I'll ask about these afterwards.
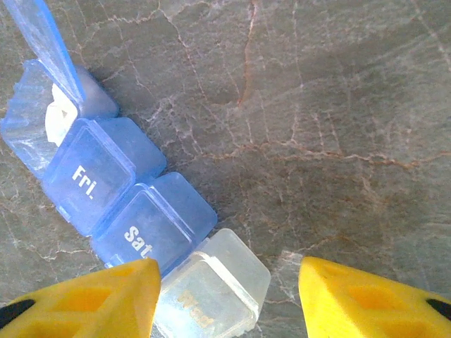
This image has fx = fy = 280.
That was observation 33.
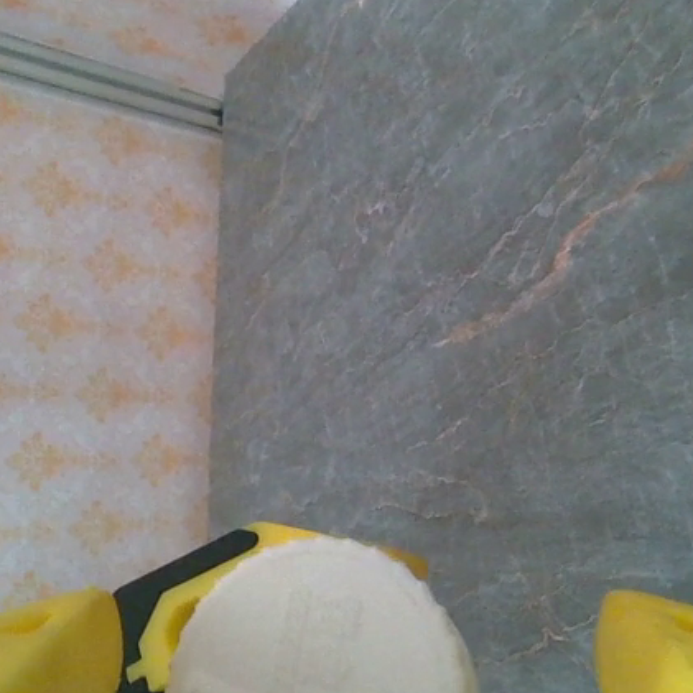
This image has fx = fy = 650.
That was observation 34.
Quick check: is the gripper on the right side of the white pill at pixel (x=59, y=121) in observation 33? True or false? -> true
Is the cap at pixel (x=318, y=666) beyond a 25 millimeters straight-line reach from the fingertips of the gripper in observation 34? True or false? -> false
